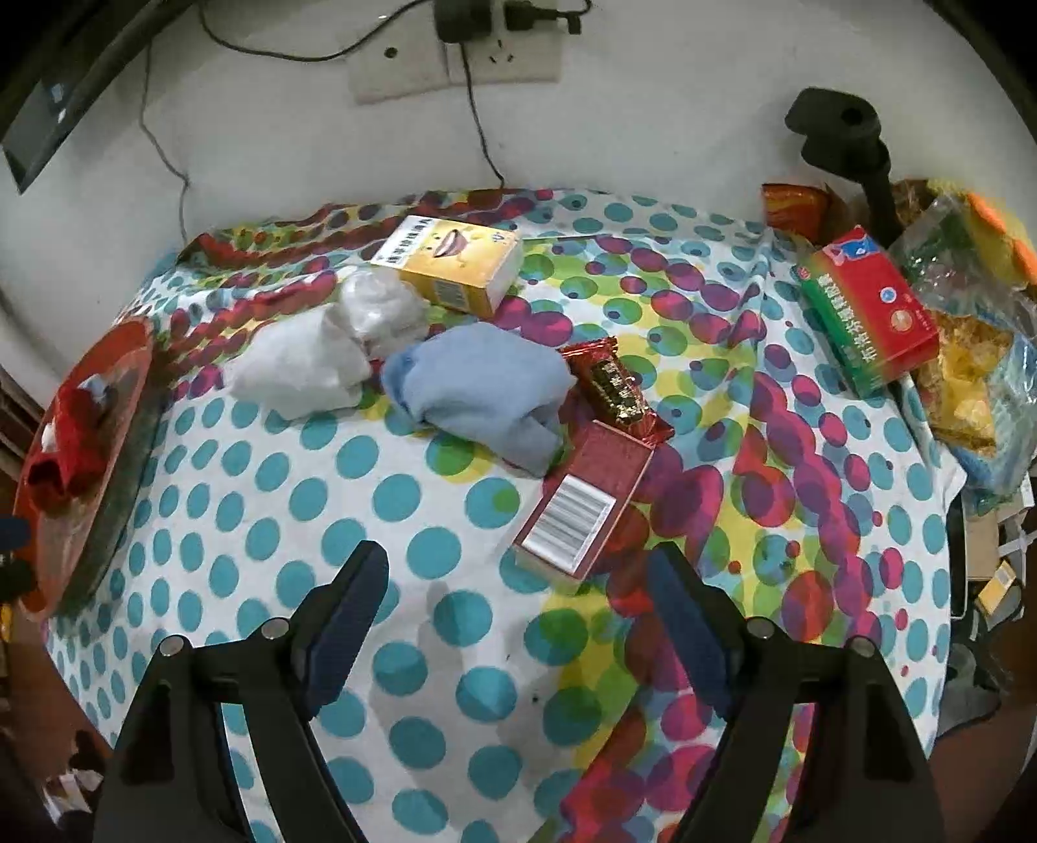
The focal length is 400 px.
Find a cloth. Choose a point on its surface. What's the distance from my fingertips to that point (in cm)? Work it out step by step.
Where the fingertips would meet: at (521, 550), depth ≈ 12.9 cm
Cloth: at (491, 388), depth ≈ 15.9 cm
Forward = object depth − fingertip depth = 15.9 − 12.9 = 3.0 cm
Right of the fingertips ≈ -1.2 cm
Down from the fingertips ≈ -5.8 cm
Total distance = √(forward² + right² + down²) = √(3.0² + (-1.2)² + (-5.8)²) = 6.6 cm
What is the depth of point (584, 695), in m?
0.12
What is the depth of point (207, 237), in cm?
31.0
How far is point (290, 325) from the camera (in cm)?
16.5
